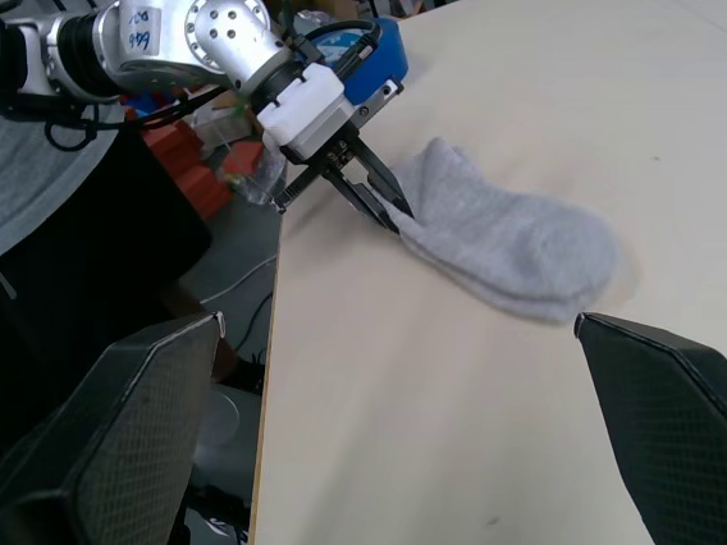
For this image, determine the depth of the spot at 315,169.
Answer: 33.7 centimetres
Is the spot at 594,279 more remote from the camera than the spot at 588,209? True or false?
Answer: false
Estimate the true distance between the spot at 315,220 and the spot at 594,279.
Answer: 22.6 centimetres
Which is further into the scene, the spot at 580,211 or the spot at 428,424?
Answer: the spot at 580,211
